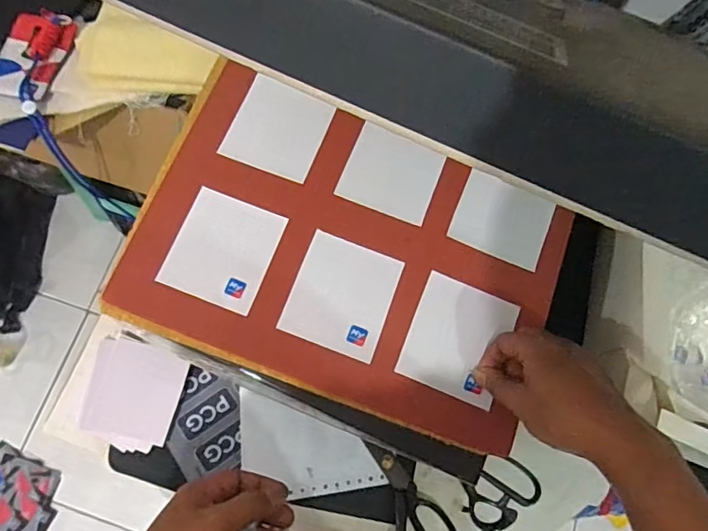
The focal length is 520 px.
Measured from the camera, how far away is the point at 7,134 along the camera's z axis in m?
0.624

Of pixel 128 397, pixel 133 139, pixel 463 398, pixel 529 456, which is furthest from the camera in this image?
pixel 529 456

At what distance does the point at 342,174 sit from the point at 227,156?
0.114 m

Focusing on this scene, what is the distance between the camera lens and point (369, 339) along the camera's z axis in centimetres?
46.8

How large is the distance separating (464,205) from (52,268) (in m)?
1.085

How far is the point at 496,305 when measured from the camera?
1.585 ft

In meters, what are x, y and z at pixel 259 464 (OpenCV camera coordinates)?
(-0.104, 0.218, 0.568)

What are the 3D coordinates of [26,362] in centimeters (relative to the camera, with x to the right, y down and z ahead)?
(-74.5, 22.1, 117.2)

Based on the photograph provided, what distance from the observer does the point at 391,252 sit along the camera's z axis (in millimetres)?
493

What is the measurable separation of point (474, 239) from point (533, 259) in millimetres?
60

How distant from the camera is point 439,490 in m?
0.567

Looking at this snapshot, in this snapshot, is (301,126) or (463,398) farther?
(301,126)

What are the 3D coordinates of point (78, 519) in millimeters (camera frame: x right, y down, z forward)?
(-590, 546, 1110)

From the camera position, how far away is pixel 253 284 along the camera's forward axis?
0.475 metres

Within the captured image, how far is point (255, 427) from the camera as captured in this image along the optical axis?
1.896 ft

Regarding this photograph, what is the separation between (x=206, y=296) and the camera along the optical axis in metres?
0.464

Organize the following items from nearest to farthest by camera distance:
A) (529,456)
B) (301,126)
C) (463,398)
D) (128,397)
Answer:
(463,398) < (301,126) < (128,397) < (529,456)

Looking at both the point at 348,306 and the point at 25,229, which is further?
the point at 25,229

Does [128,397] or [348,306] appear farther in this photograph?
[128,397]

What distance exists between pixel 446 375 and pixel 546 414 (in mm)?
103

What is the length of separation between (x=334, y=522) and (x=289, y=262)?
0.298m

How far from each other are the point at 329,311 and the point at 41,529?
1.010 metres

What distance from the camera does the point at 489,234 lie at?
0.508 metres
